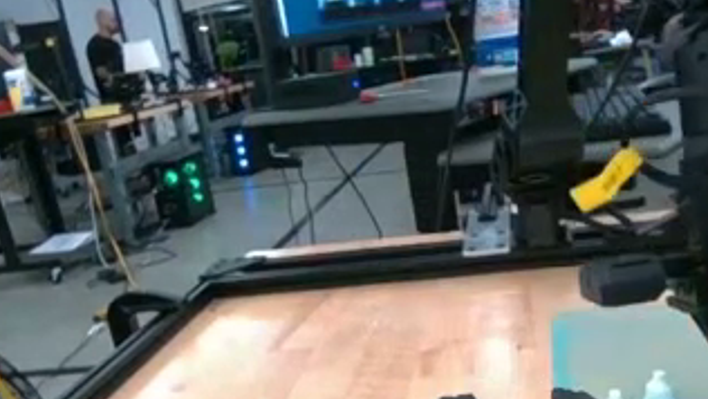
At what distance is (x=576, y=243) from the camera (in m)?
0.731

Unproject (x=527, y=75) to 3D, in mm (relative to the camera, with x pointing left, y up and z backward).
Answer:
(-159, 113, -664)

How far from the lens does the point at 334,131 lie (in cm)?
126.5

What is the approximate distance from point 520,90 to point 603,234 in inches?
7.29

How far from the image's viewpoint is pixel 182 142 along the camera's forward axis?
15.666 feet

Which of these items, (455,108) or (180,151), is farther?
(180,151)

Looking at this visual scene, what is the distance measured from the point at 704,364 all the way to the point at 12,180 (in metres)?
4.886

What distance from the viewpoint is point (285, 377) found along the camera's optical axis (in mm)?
582

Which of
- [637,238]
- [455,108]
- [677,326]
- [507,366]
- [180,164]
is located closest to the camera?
[677,326]

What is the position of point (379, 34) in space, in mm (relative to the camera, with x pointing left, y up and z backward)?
(-58, 331, -1522)

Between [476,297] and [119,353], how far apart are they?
12.79 inches

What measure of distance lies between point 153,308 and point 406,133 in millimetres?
560

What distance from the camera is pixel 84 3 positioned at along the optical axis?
199.16 inches

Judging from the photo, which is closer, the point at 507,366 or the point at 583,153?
the point at 507,366

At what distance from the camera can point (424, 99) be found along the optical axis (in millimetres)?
1210

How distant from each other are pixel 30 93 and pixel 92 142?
559mm

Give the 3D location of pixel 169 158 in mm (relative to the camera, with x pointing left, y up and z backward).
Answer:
(1117, 242, -4678)

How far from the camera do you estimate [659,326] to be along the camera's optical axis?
16.45 inches

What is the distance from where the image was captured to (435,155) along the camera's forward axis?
3.798ft

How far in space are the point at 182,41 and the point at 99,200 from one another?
1348 millimetres

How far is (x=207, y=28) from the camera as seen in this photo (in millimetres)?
5028

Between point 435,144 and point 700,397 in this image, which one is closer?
point 700,397

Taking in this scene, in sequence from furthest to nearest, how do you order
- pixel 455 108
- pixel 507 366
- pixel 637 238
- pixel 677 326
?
1. pixel 455 108
2. pixel 637 238
3. pixel 507 366
4. pixel 677 326
